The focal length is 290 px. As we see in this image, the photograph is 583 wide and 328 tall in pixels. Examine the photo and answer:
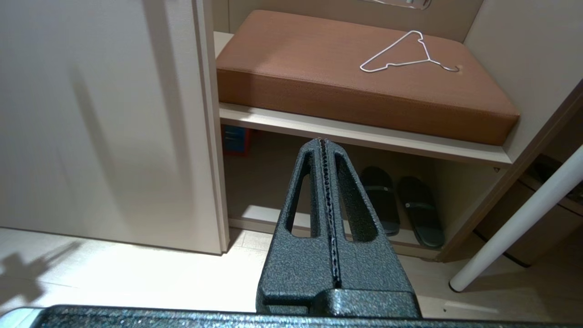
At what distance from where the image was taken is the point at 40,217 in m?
0.824

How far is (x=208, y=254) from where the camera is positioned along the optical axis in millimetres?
869

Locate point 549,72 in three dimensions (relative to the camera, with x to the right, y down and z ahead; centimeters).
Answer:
(51.1, -18.4, 57.6)

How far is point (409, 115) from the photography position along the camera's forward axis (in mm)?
658

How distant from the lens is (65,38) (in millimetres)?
469

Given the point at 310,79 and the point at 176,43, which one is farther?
the point at 310,79

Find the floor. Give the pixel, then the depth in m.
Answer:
[136,282], 0.799 m

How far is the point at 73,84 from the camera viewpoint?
52.4 cm

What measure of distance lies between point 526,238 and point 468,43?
0.633m

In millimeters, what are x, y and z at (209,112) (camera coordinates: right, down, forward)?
(-153, -98, 546)

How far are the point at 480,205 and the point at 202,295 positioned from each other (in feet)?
2.507

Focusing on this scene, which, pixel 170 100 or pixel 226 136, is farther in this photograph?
pixel 226 136

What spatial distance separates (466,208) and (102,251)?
1032 mm

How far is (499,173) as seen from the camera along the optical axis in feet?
2.210

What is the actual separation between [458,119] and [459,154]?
0.078 meters

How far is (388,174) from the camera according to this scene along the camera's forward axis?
1.083m

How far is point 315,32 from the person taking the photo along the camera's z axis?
83.2 centimetres
